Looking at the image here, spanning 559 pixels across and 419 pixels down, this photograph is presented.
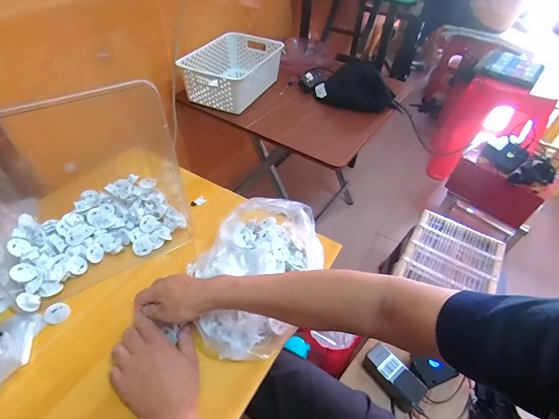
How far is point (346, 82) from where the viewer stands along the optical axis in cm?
95.4

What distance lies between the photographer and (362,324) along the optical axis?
377 millimetres

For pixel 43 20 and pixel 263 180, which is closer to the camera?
pixel 43 20

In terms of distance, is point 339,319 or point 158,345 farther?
point 158,345

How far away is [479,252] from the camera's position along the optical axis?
34.29 inches

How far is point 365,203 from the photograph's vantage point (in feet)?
4.633

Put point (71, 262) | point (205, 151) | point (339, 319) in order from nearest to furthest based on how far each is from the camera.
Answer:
point (339, 319), point (71, 262), point (205, 151)

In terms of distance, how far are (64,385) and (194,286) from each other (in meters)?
0.237

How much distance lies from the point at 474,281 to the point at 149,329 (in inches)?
30.92

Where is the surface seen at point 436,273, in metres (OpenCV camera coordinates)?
(0.397, 0.163, 0.816)

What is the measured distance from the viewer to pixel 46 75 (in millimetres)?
667

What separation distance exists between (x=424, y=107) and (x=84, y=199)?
1840 millimetres

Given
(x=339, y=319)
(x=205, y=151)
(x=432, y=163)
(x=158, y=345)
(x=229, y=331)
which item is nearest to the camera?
(x=339, y=319)

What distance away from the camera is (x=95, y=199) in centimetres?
61.0

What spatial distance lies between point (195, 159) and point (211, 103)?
32.6 cm

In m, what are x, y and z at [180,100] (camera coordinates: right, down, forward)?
(-0.296, -0.326, 0.966)

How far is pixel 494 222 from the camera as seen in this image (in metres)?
1.254

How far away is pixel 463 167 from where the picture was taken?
3.732ft

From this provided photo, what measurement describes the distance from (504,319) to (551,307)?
0.111ft

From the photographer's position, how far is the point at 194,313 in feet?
1.416

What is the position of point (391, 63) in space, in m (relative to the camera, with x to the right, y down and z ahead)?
(0.746, -0.977, 2.151)

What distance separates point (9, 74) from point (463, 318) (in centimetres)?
82.2

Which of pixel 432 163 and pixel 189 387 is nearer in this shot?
pixel 189 387
